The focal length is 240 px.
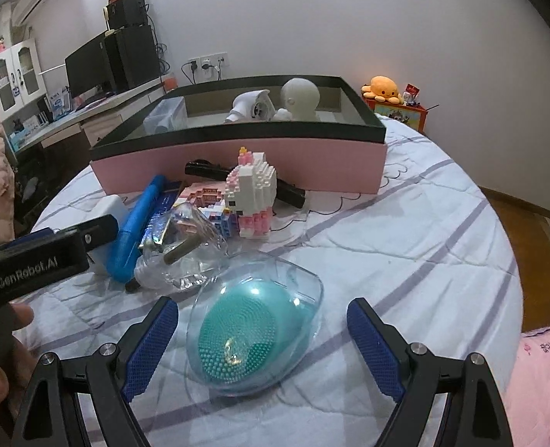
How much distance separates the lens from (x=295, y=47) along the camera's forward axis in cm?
101.7

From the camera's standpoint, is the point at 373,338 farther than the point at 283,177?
No

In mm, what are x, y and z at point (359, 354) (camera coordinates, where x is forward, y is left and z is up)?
(99, -42, -63)

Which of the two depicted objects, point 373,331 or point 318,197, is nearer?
point 373,331

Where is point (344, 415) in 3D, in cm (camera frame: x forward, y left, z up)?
(7.7, -3.3, -8.4)

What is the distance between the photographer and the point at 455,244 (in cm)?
14.2

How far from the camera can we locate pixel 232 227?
155 millimetres

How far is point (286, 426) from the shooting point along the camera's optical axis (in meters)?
0.076

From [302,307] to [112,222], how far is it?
0.133 metres

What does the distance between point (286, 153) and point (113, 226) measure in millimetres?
137

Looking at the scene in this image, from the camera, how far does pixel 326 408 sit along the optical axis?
0.081 meters

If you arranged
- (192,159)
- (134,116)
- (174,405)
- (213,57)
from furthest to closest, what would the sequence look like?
(213,57)
(134,116)
(192,159)
(174,405)

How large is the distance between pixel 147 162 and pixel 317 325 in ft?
0.629

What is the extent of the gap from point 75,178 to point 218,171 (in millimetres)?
281

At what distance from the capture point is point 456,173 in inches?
8.43

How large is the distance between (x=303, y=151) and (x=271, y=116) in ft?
0.383

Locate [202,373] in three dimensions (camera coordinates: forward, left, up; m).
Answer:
(0.084, 0.031, -0.064)

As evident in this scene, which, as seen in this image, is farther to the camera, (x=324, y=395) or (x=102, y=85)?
(x=102, y=85)

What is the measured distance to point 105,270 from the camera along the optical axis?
136 millimetres

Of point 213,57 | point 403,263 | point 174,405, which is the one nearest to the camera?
point 174,405

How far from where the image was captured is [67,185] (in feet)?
0.836

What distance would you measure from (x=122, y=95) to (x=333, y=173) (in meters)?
1.137

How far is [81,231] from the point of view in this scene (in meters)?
0.108
